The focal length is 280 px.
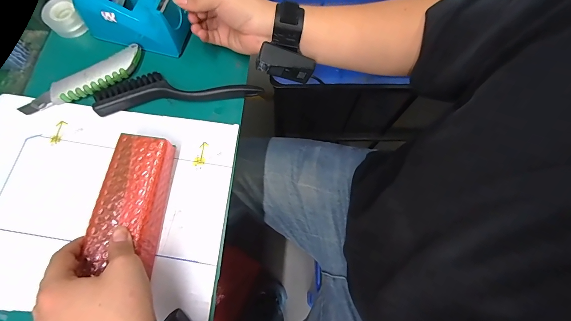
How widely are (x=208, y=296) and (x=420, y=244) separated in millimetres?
230

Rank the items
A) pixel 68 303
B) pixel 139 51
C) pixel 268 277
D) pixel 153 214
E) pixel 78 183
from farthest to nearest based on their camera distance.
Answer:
pixel 268 277 > pixel 139 51 > pixel 78 183 > pixel 153 214 > pixel 68 303

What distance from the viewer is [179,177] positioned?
352mm

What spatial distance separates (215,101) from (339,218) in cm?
28.1

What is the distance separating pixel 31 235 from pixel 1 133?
5.75 inches

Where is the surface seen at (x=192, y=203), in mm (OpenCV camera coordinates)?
(-114, 53, 343)

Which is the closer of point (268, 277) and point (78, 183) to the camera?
point (78, 183)

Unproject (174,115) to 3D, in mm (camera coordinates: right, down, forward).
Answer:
(-151, -61, 378)

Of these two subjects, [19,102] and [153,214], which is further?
[19,102]

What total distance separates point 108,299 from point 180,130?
8.40 inches

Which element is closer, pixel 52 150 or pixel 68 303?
pixel 68 303

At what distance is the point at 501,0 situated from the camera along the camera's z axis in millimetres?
237

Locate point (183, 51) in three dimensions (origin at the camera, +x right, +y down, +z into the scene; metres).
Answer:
(-0.152, -0.163, 0.418)

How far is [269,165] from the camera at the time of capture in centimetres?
55.6

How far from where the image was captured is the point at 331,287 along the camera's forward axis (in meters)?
0.494

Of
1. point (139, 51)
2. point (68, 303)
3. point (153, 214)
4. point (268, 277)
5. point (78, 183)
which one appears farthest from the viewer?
point (268, 277)

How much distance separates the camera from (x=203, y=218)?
13.31 inches

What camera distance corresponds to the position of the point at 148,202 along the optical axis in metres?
0.306

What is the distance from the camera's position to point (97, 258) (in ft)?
0.938

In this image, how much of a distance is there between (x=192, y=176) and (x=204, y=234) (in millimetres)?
75

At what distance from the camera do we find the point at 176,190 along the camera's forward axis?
348 millimetres

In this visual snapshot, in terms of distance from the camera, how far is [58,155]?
0.359m

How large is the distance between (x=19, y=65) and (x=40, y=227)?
0.779 ft
